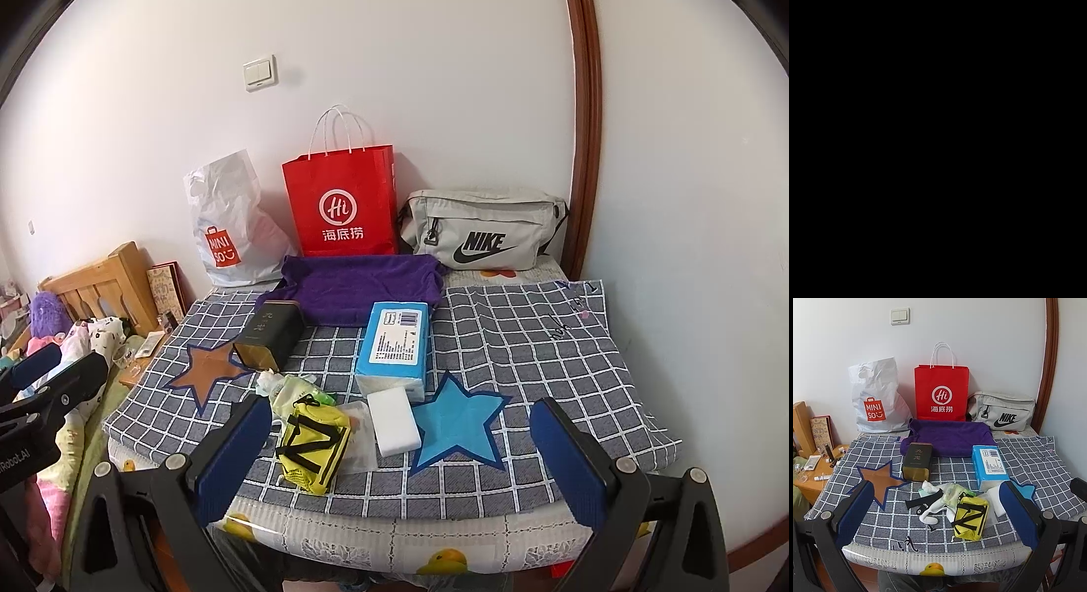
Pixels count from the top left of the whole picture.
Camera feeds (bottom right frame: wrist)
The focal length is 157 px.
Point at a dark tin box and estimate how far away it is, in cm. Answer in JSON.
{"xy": [917, 462], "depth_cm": 44.3}
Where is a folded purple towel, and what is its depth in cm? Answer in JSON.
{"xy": [948, 437], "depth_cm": 66.7}
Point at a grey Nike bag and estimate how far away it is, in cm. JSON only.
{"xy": [1003, 411], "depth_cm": 68.4}
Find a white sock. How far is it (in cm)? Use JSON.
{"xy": [933, 511], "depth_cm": 35.6}
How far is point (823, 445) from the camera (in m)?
0.717
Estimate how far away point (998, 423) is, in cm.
70.5
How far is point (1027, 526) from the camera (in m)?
0.066
